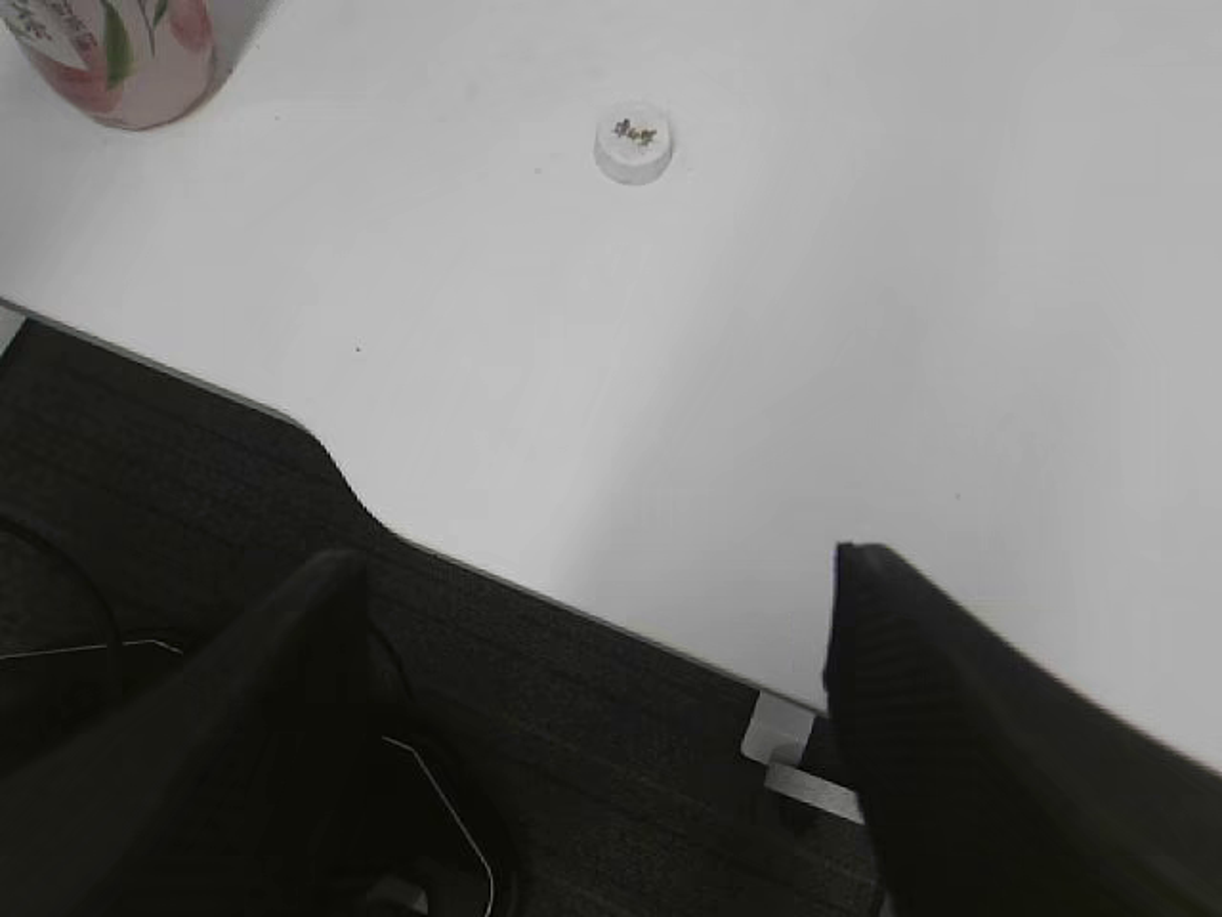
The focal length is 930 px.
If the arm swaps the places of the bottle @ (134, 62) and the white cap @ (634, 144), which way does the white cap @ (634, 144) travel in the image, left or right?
Left.

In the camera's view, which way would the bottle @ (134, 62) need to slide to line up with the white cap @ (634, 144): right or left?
Right.

